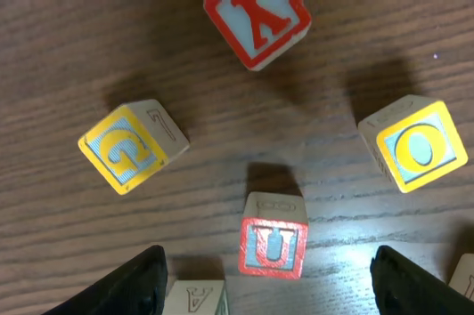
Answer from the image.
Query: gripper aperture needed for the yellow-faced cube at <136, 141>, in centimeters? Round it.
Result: 4 cm
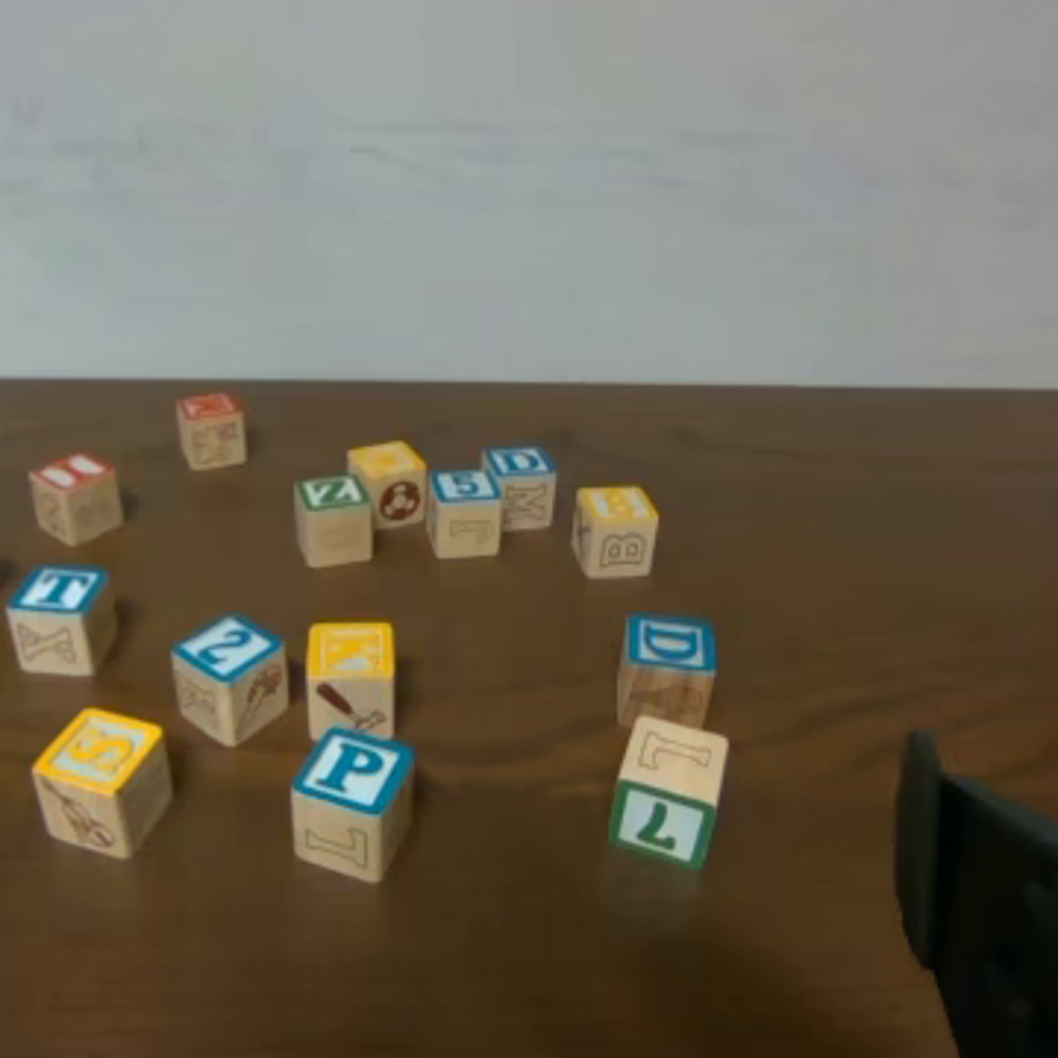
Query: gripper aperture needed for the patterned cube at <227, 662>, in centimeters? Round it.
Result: 4 cm
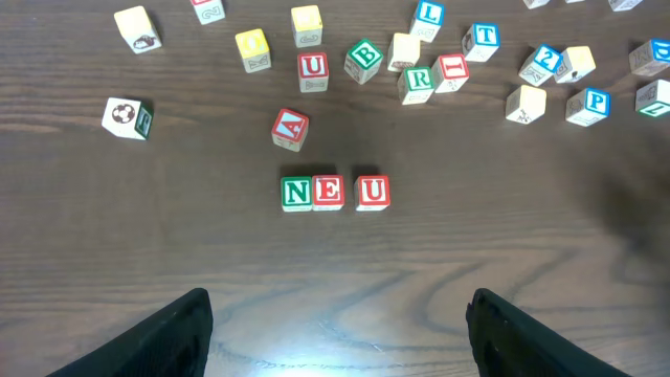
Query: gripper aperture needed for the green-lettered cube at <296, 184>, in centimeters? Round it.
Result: 3 cm
